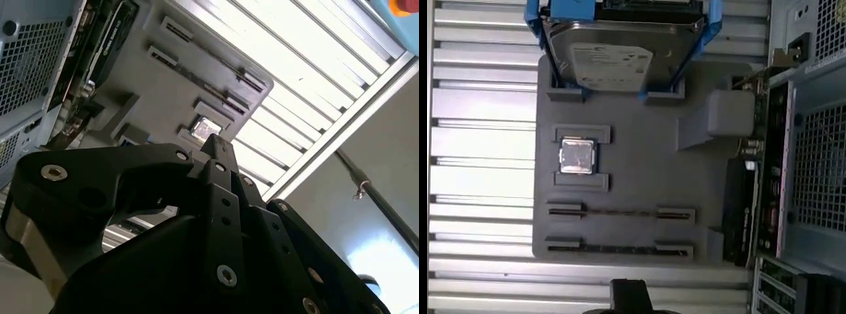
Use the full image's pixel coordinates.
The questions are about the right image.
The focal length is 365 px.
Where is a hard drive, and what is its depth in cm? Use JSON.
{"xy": [620, 54], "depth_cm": 25.9}
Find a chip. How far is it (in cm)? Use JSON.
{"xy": [576, 156], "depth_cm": 35.4}
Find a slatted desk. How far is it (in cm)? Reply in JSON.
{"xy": [474, 105], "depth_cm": 37.0}
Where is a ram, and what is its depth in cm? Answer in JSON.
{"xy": [620, 248], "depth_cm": 36.7}
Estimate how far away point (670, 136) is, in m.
0.36
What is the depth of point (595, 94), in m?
0.36
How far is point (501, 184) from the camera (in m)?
0.37
